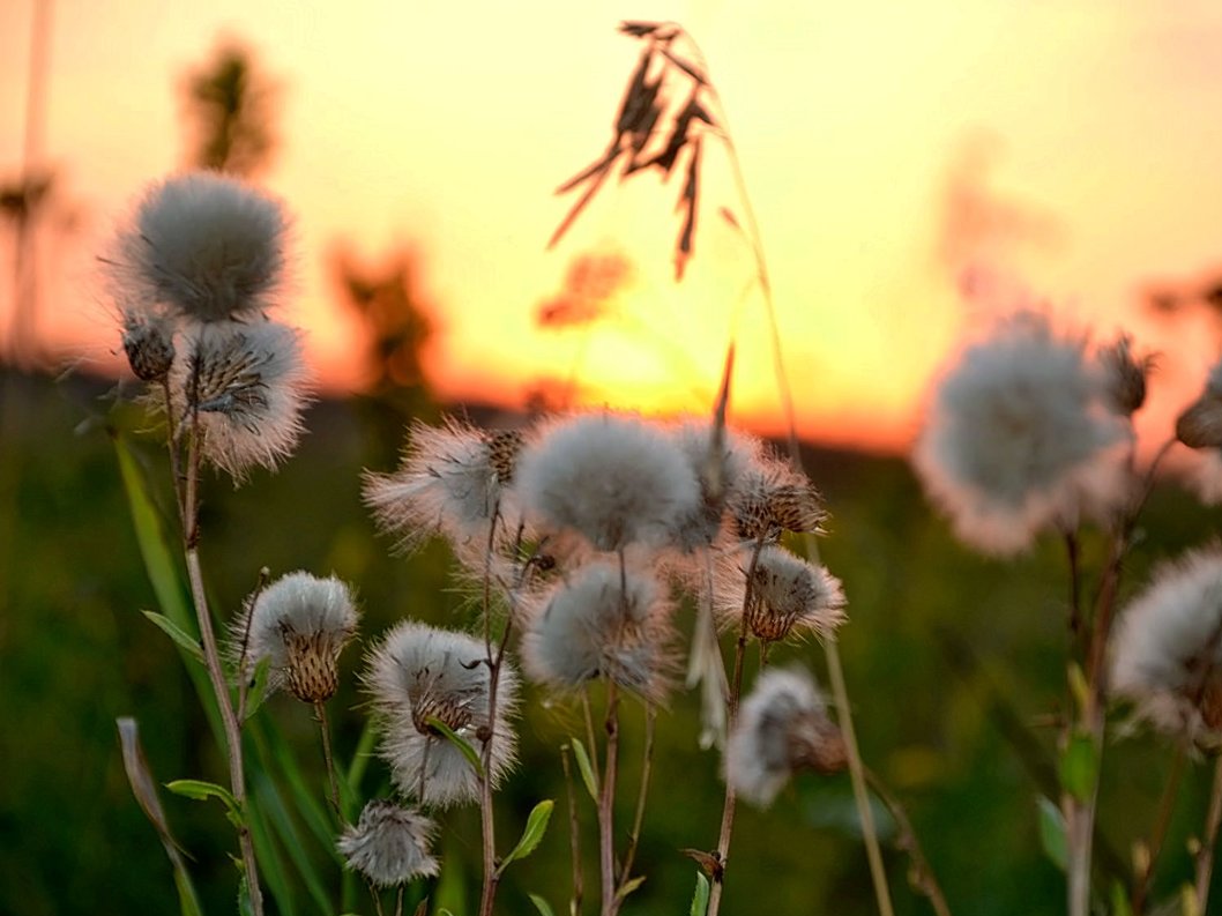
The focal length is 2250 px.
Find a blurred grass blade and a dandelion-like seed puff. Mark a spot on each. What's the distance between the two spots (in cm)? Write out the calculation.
Blurred grass blade: pixel (166, 578), depth ≈ 32.6 cm
Dandelion-like seed puff: pixel (1021, 437), depth ≈ 26.6 cm
Gap in the image plane ≈ 11.7 cm
Depth gap = 32.6 - 26.6 = 6.0 cm
Distance = sqrt(gap in the image plane^2 + depth gap^2) = sqrt(11.7^2 + 6.0^2) = 13.1 cm
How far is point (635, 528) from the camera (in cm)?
26.1
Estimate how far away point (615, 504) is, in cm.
26.0
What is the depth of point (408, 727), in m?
0.290
